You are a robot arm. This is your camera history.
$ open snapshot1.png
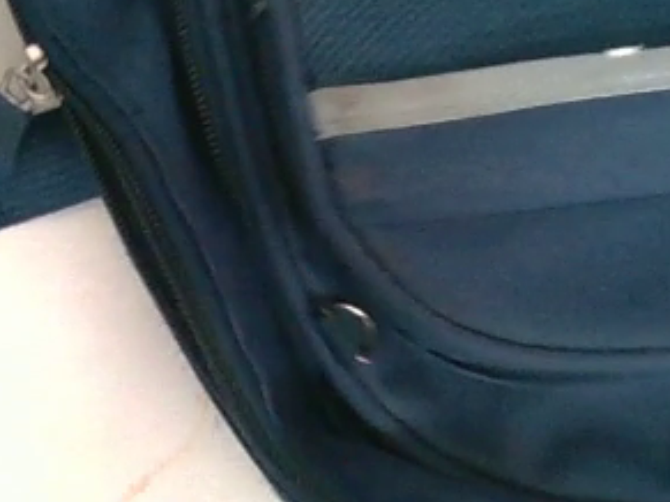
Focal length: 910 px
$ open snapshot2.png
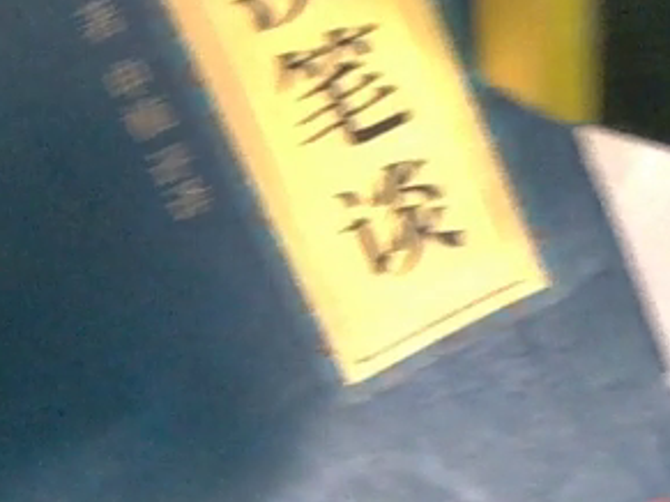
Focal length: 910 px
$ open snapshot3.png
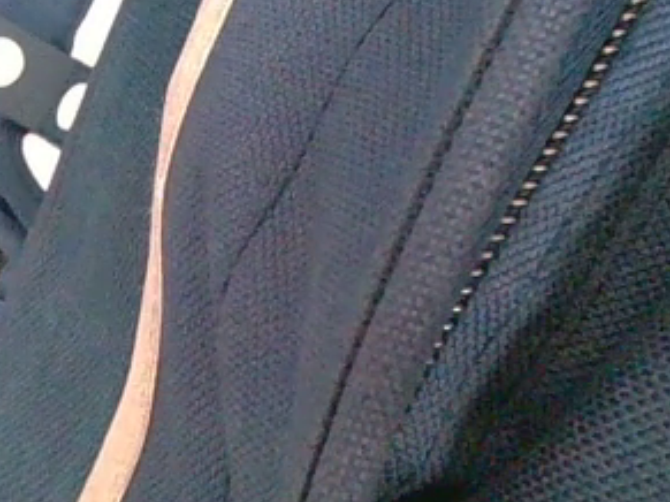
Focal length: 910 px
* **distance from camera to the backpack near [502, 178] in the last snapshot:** 7 centimetres
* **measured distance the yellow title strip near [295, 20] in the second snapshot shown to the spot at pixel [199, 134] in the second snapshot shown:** 2 centimetres
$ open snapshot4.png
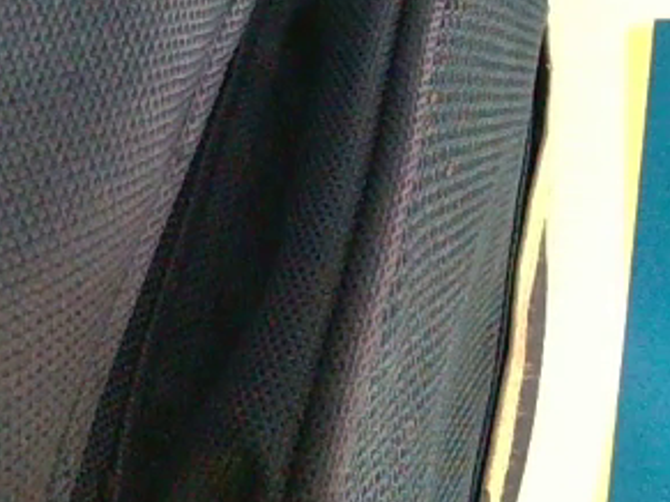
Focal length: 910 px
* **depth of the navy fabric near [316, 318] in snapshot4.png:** 9 centimetres
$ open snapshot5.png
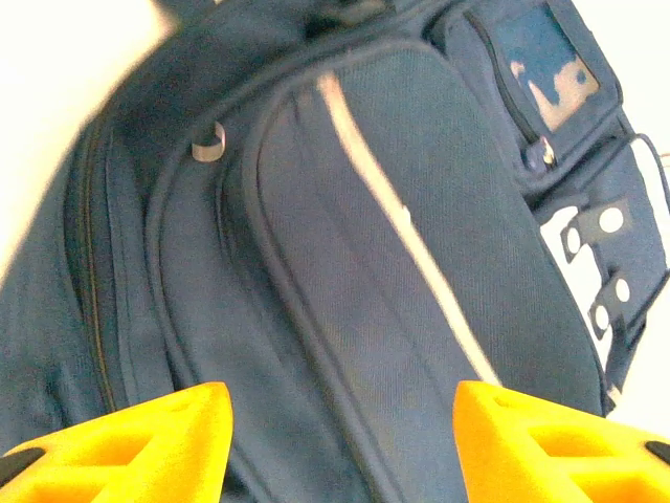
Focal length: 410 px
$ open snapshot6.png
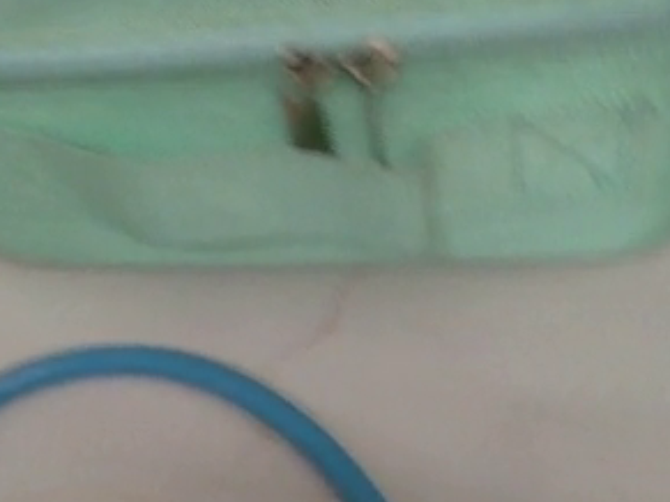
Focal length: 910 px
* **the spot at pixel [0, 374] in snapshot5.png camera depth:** 15 centimetres
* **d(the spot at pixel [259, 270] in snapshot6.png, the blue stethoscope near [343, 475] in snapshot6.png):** 8 centimetres
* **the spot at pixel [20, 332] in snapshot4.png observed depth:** 7 centimetres
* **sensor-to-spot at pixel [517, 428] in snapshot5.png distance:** 7 centimetres
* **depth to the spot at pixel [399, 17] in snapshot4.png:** 10 centimetres
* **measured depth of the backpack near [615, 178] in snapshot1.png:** 17 centimetres
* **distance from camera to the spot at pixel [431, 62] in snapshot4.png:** 10 centimetres
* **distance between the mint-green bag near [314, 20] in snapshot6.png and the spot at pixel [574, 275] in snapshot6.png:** 11 centimetres
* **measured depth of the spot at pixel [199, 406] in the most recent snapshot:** 26 centimetres
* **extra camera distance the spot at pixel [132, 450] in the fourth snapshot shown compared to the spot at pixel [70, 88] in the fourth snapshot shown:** 2 centimetres
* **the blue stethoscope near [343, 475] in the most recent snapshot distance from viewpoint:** 23 centimetres
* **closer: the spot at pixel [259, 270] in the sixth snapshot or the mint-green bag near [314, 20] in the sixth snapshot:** the mint-green bag near [314, 20] in the sixth snapshot
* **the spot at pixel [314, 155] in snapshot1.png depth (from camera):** 17 centimetres
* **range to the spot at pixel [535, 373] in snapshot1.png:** 18 centimetres
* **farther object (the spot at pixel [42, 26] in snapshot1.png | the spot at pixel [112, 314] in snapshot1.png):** the spot at pixel [112, 314] in snapshot1.png
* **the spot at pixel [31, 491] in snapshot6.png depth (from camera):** 24 centimetres
